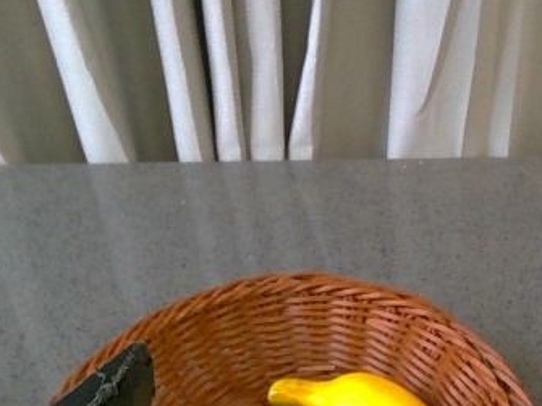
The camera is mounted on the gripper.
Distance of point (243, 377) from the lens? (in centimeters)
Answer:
I'd estimate 38.2 cm.
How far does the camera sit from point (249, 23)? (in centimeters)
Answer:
I'd say 57.8 cm.
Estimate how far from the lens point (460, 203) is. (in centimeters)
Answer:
About 55.3 cm.
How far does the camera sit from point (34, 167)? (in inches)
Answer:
About 27.2 in from the camera.
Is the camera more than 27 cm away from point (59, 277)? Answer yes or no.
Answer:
yes
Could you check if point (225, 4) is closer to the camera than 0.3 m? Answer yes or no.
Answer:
no
